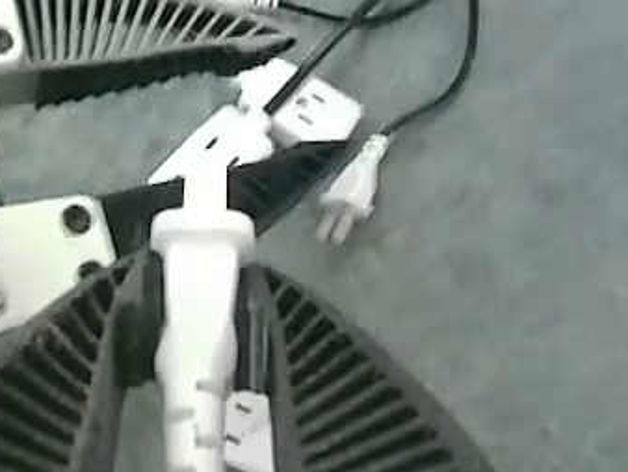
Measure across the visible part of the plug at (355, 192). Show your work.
Real size ~ 4.5 cm
Edges: (318, 238), (380, 162)
Size in the image = sqrt((380 - 318)**2 + (238 - 162)**2) = 98 px
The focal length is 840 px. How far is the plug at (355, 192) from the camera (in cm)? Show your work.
Depth = focal length * real size / size in the image = 840 * 4.5 / 98 = 38.6 cm
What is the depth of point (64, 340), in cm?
10.7
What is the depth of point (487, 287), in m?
0.390
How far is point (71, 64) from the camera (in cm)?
16.8
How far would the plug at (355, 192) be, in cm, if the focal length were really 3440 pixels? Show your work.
Depth = focal length * real size / size in the image = 3440 * 4.5 / 98 = 158.0 cm
